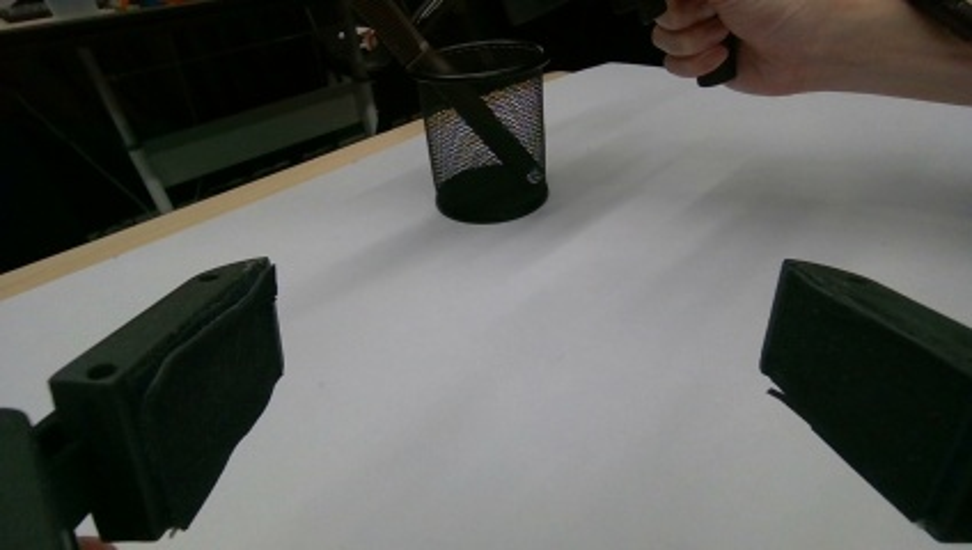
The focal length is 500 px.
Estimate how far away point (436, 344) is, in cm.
25.0
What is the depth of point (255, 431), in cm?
21.4
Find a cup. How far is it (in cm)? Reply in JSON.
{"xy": [491, 191], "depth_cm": 33.4}
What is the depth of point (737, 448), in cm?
18.8
